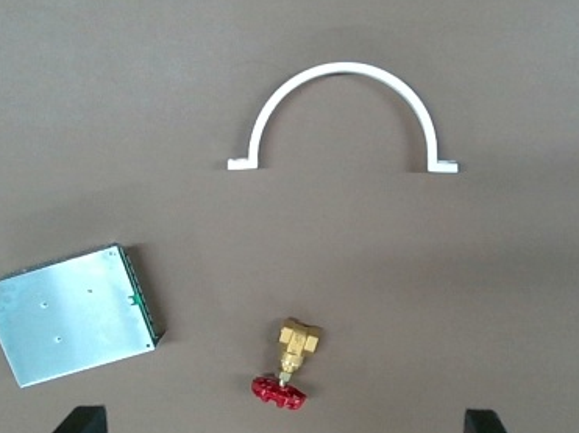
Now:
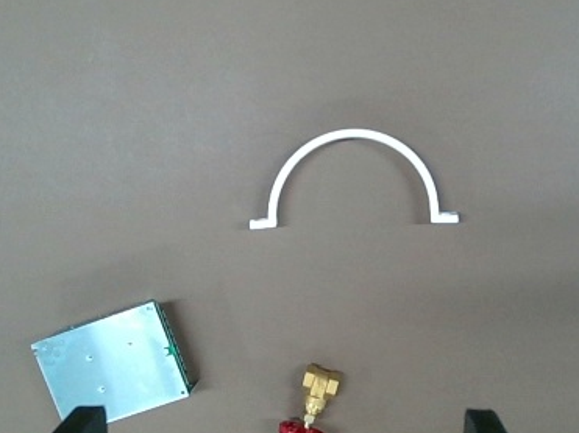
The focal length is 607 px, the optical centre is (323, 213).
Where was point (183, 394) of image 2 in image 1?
[148, 347]
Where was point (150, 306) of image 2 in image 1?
[113, 250]
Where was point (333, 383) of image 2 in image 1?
[312, 340]
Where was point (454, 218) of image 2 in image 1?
[453, 168]
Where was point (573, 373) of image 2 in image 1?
[564, 336]
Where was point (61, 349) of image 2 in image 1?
[12, 295]
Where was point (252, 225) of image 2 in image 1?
[230, 164]
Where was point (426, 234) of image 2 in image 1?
[421, 184]
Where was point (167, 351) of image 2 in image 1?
[132, 300]
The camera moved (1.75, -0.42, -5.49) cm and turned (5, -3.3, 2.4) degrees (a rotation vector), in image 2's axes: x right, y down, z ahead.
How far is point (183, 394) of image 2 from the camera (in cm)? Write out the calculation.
Match in image 1: (148, 347)
Lens distortion: small
Without the rotation = (148, 347) rotated by (-5, 3.3, -2.4) degrees = (189, 408)
Parallax in y = 408 − 394 = 14 px
Pixels from centre = 408 − 213 = 195 px
Depth = (focal length × move down − pixels from centre × move ahead) / parallax = (607 × (-0.42) − 195 × (-5.49)) / 14 = (-254.94 − (-1070.55)) / 14 = 815.61 / 14 = 58.3 cm
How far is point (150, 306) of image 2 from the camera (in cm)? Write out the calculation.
Match in image 1: (113, 250)
Lens distortion: small
Without the rotation = (113, 250) rotated by (-5, 3.3, -2.4) degrees = (152, 310)
Parallax in y = 310 − 306 = 4 px, too small to triangulate
Estimated depth ≈ 57.5 cm
